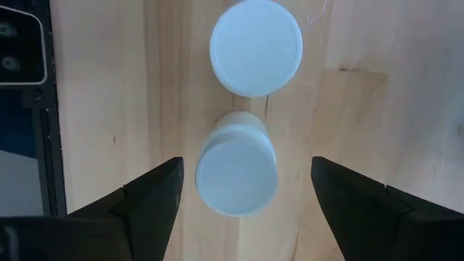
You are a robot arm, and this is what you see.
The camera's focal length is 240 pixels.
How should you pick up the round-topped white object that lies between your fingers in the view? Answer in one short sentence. Center your fingers on either side of it and close gently so it doesn't tip over.
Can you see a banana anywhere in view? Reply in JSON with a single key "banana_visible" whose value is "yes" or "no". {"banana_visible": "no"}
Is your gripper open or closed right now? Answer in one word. Open
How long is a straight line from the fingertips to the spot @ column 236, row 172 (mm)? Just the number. 12
